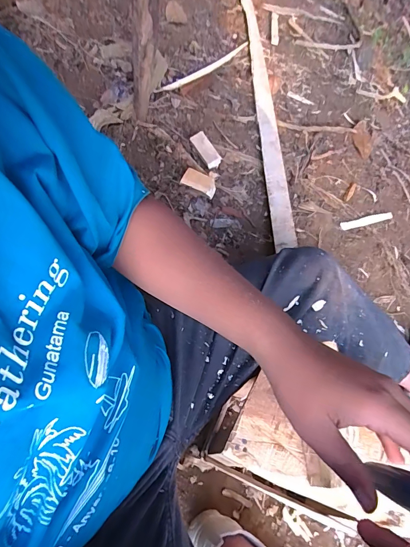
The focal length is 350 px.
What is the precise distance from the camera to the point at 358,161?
1023 millimetres

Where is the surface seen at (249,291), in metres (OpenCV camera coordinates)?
(0.040, 0.018, 0.312)

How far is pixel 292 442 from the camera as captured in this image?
0.45m

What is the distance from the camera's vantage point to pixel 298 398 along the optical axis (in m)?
0.26

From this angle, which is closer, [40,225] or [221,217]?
[40,225]

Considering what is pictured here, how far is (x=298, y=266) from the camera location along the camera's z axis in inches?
22.05

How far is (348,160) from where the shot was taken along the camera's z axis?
3.318 ft

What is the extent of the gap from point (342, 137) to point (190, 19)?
697 mm

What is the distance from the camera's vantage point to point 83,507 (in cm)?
26.4

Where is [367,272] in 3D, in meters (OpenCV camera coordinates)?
(0.404, 0.000, 0.867)

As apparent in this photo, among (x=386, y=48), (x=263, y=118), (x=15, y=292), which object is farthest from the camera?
(x=386, y=48)

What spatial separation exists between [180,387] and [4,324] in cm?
27.7

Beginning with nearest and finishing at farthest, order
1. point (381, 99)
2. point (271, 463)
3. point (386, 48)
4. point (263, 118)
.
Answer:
point (271, 463) → point (263, 118) → point (381, 99) → point (386, 48)

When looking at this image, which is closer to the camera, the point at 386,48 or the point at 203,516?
the point at 203,516

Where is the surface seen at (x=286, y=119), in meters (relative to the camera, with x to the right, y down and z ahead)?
(0.240, -0.450, 1.053)

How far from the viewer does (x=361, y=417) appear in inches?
9.35

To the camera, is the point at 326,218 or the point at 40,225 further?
the point at 326,218

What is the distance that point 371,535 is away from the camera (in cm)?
21.0

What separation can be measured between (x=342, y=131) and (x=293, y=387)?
100.7cm

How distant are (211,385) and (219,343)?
0.06 m

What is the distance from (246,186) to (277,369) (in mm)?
703

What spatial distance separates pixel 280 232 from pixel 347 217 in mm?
236

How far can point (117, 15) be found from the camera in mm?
1125
